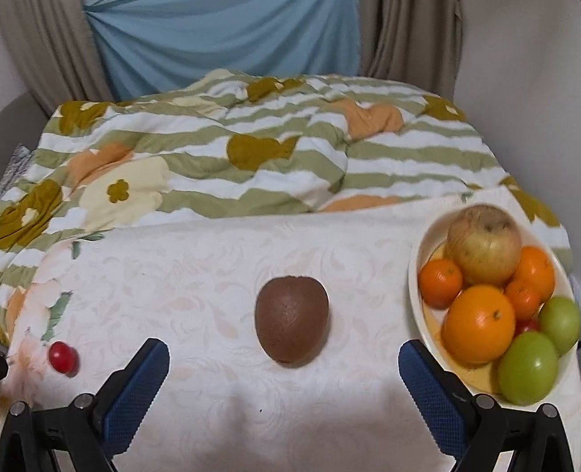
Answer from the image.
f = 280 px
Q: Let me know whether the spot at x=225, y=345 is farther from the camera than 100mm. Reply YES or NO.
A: YES
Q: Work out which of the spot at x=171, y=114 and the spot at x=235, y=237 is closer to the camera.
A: the spot at x=235, y=237
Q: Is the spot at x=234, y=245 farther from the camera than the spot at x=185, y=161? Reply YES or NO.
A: NO
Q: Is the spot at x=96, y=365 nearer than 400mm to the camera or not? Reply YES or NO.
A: YES
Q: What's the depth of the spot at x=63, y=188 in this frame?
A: 654mm
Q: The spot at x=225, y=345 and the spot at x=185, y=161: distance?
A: 548mm
